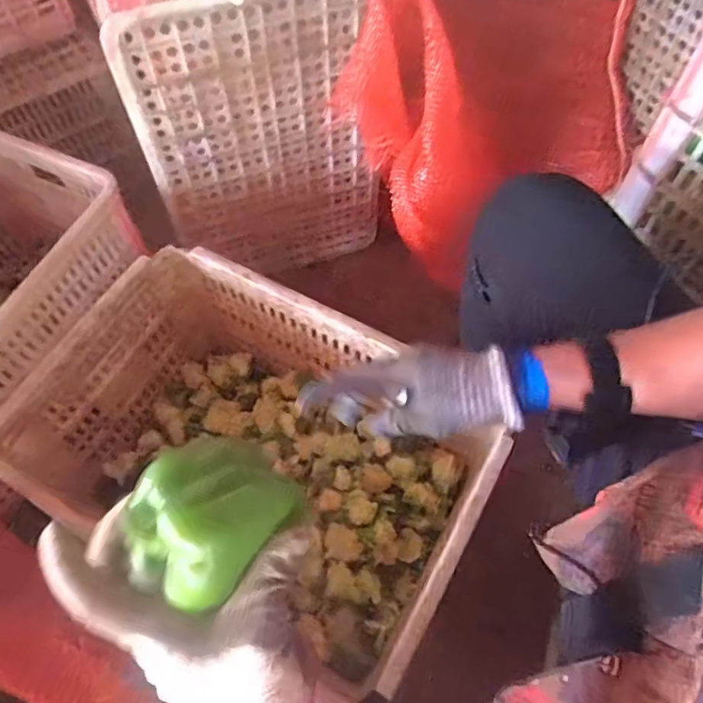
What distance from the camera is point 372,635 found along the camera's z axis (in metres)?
0.692

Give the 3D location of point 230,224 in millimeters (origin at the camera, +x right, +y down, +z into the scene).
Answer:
(-201, -209, 910)

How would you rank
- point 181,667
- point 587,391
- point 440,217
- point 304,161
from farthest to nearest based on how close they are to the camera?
point 304,161, point 440,217, point 587,391, point 181,667

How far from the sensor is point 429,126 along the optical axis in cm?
70.4

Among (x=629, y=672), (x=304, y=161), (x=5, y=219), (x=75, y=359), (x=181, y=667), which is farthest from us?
(x=5, y=219)

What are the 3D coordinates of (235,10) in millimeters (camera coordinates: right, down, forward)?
(-131, -384, 622)

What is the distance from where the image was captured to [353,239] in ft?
3.349

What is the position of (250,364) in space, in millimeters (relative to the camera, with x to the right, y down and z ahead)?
(-162, 21, 885)

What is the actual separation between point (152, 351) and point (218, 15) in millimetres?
446

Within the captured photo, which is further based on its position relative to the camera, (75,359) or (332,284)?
(332,284)

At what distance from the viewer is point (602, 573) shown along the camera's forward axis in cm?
40.2

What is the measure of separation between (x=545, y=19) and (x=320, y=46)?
357 millimetres

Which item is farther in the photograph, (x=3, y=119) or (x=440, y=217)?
(x=3, y=119)

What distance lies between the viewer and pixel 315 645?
2.208 ft

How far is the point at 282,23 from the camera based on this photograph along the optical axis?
66.5 cm

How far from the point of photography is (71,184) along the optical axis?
853 millimetres

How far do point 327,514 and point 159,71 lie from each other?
0.592 m

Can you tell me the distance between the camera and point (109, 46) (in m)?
0.618

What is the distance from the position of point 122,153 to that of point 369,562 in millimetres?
856

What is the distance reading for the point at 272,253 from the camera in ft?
3.298

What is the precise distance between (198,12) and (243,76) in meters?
0.098

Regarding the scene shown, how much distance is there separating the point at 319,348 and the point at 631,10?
25.35 inches
